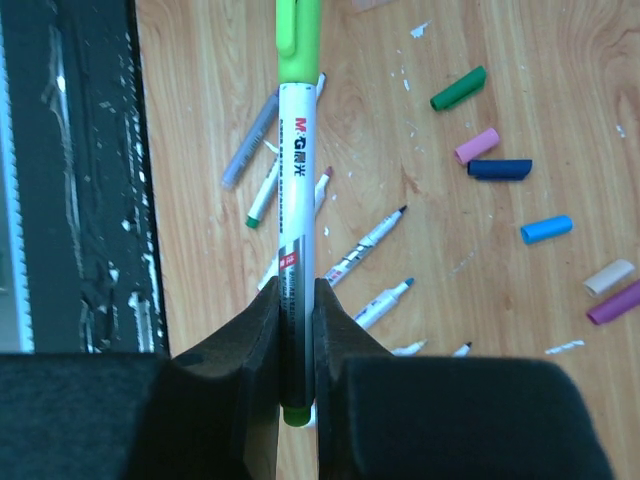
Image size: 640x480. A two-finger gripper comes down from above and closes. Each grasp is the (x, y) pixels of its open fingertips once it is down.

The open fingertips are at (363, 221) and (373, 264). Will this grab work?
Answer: No

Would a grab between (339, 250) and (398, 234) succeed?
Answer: No

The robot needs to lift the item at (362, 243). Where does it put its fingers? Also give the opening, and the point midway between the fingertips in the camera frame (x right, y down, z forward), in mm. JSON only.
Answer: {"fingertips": [[353, 226], [384, 258]], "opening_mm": 33, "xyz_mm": [38, 4, 290]}

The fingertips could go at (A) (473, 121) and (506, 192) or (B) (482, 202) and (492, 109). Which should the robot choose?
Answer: B

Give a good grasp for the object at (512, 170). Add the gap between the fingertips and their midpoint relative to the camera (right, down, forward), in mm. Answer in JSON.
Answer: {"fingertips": [[465, 187], [505, 128]], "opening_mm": 51, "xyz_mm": [122, -58, 280]}

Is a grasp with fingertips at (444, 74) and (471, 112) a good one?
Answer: Yes

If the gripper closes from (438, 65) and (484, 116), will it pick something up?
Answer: Yes

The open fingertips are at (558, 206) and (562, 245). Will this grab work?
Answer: Yes

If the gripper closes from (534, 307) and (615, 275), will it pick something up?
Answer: No

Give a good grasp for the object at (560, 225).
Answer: [[510, 233], [577, 220]]

